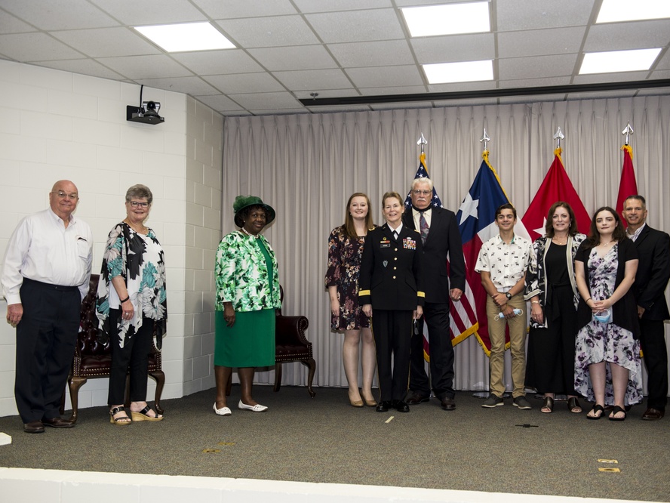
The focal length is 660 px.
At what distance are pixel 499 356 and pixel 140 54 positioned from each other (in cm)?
362

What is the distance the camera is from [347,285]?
16.4 feet

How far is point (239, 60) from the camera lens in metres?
5.17

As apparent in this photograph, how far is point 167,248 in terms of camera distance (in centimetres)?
584

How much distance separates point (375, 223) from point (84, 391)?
117 inches

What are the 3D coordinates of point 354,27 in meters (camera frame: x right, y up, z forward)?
(0.14, 1.54, 4.51)

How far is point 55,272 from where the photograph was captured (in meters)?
4.19

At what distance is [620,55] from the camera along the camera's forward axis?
498 centimetres

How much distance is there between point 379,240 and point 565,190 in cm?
218

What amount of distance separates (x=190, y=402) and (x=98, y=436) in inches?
57.1

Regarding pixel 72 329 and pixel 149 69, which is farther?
pixel 149 69

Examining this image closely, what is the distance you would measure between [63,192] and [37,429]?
4.86 feet

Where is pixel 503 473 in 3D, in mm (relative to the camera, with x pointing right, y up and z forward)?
(774, -1019, 2995)

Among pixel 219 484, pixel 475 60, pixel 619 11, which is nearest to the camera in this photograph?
pixel 219 484

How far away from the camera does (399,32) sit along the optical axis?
4588mm

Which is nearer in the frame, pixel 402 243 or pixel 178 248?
pixel 402 243

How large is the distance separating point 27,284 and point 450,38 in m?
3.27

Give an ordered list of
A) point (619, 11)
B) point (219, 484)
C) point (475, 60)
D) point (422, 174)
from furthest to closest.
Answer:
point (422, 174), point (475, 60), point (619, 11), point (219, 484)

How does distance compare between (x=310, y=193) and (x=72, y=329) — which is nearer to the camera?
(x=72, y=329)

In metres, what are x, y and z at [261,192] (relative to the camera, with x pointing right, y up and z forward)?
(-0.75, 0.60, 6.74)

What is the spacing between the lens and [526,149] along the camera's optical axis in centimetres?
615

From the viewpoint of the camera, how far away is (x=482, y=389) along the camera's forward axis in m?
6.01

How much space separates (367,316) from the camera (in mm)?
4765
